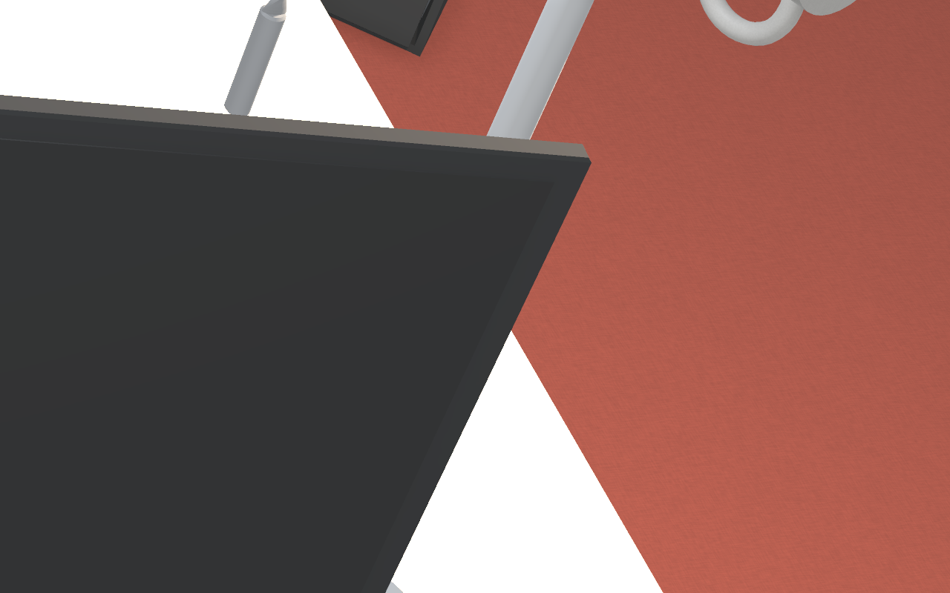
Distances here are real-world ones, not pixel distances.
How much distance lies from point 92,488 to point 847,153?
2.688 metres

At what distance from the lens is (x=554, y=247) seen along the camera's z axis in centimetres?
318.9

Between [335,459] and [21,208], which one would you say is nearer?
[21,208]

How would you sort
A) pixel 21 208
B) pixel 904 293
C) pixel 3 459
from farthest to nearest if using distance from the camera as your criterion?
pixel 904 293
pixel 3 459
pixel 21 208

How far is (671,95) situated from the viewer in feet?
11.433

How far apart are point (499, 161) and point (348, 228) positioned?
4.7cm

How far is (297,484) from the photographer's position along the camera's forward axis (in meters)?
0.928

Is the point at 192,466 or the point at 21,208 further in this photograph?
the point at 192,466

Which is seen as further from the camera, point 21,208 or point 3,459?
point 3,459

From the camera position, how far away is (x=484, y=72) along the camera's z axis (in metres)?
3.388

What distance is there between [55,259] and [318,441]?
121 millimetres

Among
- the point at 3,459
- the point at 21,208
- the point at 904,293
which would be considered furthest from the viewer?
the point at 904,293

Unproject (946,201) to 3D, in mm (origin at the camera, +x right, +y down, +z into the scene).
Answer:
(548, -111, 3521)

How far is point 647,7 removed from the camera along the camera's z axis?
3611 millimetres

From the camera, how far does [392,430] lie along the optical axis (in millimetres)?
924

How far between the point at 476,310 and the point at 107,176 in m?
0.133

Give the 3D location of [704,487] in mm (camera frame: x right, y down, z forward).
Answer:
(226, 188, 2979)

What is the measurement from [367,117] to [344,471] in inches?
28.91

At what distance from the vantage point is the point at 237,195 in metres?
0.836

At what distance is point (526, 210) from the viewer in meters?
0.873

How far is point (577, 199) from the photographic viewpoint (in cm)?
326.7

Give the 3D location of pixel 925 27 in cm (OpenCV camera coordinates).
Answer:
(56.6, -33.9, 380.7)

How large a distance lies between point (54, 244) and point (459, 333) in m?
0.135
